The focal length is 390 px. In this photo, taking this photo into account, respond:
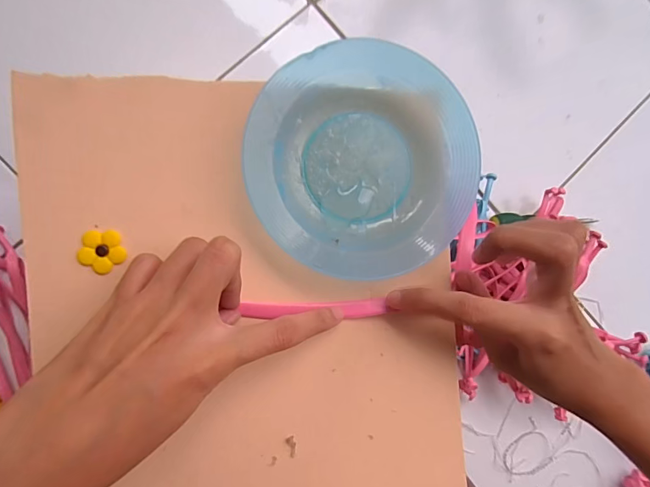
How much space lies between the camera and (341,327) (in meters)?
0.23

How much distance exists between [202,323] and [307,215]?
84 mm

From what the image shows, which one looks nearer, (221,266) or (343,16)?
(221,266)

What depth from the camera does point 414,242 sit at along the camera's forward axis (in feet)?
0.73

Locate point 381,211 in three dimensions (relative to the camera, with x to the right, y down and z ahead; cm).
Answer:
(3.4, -2.0, 23.6)

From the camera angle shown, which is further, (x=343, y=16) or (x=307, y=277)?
(x=343, y=16)

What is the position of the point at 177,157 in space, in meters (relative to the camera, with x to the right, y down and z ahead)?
(-0.085, -0.050, 0.223)

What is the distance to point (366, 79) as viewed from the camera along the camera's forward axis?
0.733 feet

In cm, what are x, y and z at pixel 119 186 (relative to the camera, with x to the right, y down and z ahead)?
(-11.5, -3.2, 21.7)

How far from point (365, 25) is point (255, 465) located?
50.0cm

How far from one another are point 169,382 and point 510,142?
53.9 cm

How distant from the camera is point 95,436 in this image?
15.0 centimetres

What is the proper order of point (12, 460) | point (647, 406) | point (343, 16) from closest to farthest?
point (12, 460) → point (647, 406) → point (343, 16)

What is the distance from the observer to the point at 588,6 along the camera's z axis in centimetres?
51.7

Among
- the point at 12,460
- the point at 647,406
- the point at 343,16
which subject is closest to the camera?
the point at 12,460

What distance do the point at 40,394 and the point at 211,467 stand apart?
0.10m

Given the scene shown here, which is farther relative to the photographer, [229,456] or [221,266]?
[229,456]

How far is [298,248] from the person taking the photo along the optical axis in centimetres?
20.9

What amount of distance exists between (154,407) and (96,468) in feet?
0.10

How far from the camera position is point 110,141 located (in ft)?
0.71

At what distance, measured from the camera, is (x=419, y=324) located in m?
0.23

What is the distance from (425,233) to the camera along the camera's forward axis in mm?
224

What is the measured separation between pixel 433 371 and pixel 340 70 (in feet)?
0.61
